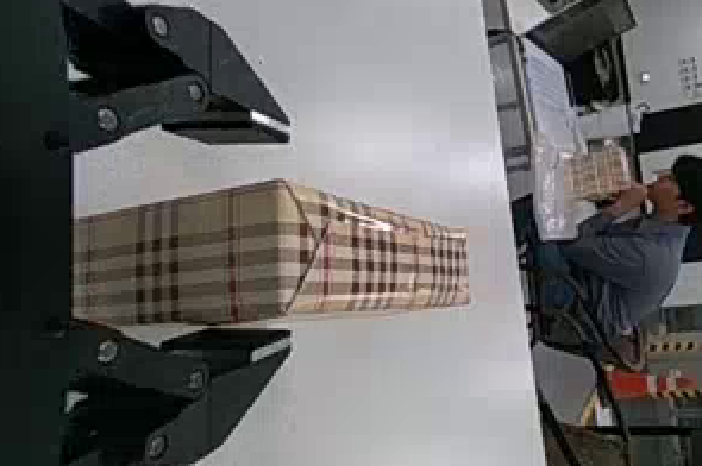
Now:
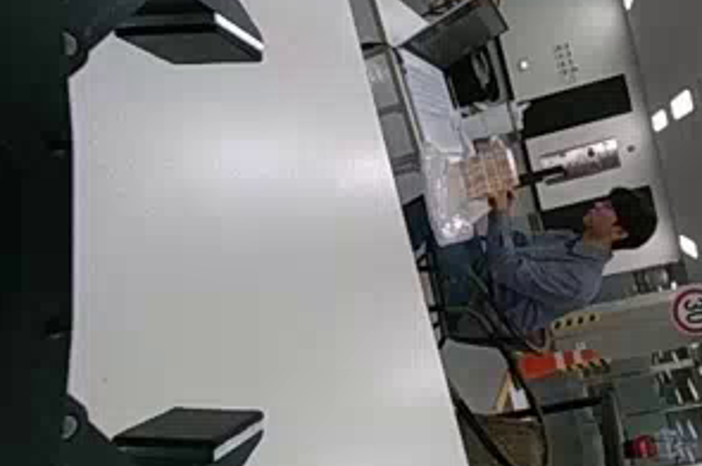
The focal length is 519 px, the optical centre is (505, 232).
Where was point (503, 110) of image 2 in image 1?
[621, 111]
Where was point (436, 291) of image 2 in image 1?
[533, 291]
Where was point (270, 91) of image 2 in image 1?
[389, 42]
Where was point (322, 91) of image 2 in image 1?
[441, 53]
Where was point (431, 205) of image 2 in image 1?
[538, 198]
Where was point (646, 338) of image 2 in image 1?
out of view
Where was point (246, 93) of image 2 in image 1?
[365, 39]
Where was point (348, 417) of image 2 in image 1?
[428, 385]
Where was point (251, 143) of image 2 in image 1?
[364, 88]
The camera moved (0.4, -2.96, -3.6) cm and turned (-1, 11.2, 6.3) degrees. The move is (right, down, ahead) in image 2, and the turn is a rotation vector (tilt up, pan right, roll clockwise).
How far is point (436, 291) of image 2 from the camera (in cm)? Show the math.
Match in image 1: (533, 291)
Lens distortion: small
With the camera's turn undone = (533, 291) rotated by (1, -11.2, -6.3) degrees = (437, 284)
Parallax in y = 284 - 291 = -7 px, too small to triangulate
Estimated depth: about 187.8 cm
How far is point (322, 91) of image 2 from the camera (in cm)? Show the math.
Match in image 1: (441, 53)
Lens distortion: small
With the camera's turn undone = (441, 53) rotated by (1, -11.2, -6.3) degrees = (312, 48)
Parallax in y = 48 - 91 = -43 px
Pixels from centre = 48 - 232 = -184 px
Depth = (focal length * move down - pixels from centre * move ahead) / parallax = (519 * (-2.96) - (-184) * (-3.6)) / (-43) = (-1536.24 - 662.4) / (-43) = -2198.64 / (-43) = 51.1 cm
